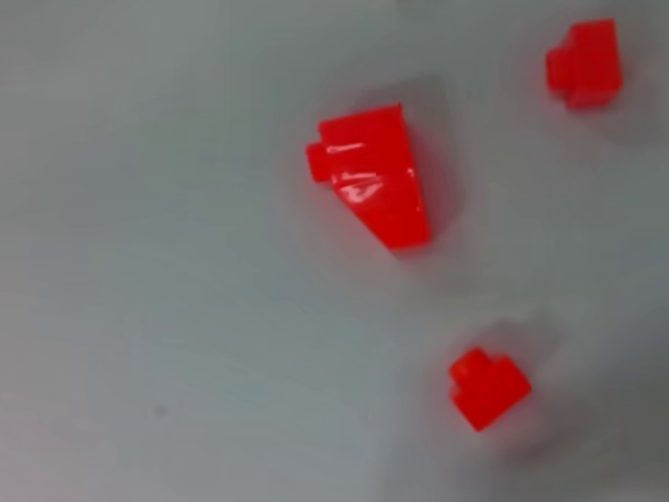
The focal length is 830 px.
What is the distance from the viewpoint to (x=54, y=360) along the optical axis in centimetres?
20.2

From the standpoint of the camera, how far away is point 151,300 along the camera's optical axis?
0.200 m

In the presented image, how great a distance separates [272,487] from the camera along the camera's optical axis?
0.641 ft

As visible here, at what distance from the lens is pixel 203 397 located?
0.198m

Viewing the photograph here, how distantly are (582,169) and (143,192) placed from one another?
0.104 m

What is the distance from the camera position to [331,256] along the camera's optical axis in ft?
0.647

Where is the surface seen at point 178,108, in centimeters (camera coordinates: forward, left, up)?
(20.2, 3.7, 3.4)

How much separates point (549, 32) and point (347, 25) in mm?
48

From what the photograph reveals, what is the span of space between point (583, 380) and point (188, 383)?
9.1 centimetres

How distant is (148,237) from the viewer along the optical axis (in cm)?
20.1

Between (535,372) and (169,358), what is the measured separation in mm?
85

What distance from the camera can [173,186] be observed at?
0.201m

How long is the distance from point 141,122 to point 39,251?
0.128 feet

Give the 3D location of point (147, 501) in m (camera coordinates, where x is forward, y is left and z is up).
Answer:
(0.198, 0.043, -0.058)

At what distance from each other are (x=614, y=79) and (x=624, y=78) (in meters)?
0.015

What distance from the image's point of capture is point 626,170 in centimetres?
19.2

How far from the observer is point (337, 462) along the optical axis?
0.194 metres

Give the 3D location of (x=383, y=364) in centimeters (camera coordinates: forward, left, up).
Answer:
(19.5, -1.1, -2.6)
